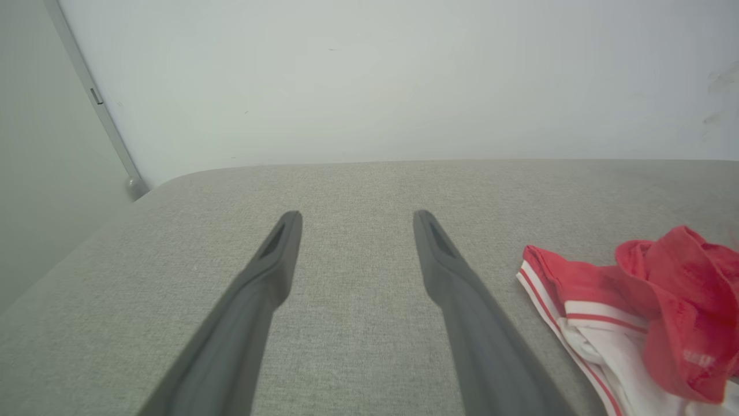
For the log: distance between the garment at (653, 300) and the spot at pixel (277, 108) (inches)? The vector from the garment at (653, 300) to the spot at pixel (277, 108) has a length of 26.5 inches.
For this image, determine the depth of the garment at (653, 300). Use inches. The garment at (653, 300) is at a depth of 6.2 inches.
What's the distance from my viewpoint to the spot at pixel (154, 367) (inches)? The depth at the spot at pixel (154, 367) is 7.6 inches.
